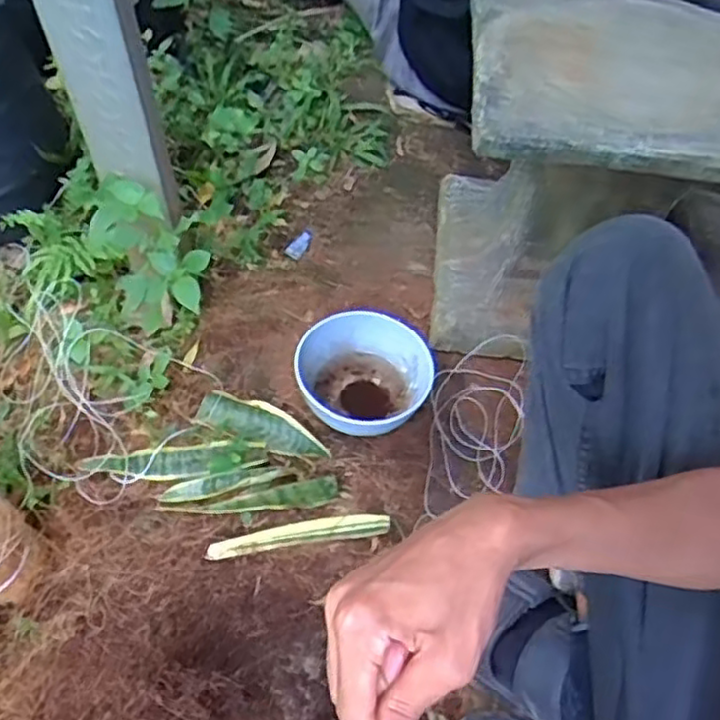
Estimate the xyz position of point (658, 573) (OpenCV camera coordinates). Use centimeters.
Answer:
(16.6, 11.9, 37.9)

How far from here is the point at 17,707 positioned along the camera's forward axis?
59.4cm

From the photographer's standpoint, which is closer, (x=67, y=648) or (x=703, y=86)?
(x=67, y=648)

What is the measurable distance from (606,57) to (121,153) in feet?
1.712

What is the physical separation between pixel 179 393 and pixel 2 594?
0.280 metres

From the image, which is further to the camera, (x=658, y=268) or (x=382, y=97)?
(x=382, y=97)

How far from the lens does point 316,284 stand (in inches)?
37.07

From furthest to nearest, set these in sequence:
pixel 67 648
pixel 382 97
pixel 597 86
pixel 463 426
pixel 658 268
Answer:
pixel 382 97
pixel 463 426
pixel 597 86
pixel 67 648
pixel 658 268

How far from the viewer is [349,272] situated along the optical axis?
0.956 metres

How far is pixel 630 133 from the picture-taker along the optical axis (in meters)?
0.677

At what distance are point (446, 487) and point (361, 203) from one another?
19.37 inches

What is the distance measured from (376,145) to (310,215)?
0.601 ft

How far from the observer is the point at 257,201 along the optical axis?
1.037 m

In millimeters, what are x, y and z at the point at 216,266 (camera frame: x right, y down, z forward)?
(-191, -122, 952)

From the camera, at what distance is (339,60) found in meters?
1.312

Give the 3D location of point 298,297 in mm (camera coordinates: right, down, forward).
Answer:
(-80, -78, 923)

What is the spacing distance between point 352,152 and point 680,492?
86.0 cm

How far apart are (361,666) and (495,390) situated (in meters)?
0.597

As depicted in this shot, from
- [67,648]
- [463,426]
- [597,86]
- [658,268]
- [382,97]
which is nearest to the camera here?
[658,268]

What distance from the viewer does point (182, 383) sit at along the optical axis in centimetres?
82.2

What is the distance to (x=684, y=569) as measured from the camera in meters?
0.377

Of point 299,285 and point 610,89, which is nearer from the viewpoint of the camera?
point 610,89

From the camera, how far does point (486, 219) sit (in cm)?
98.7
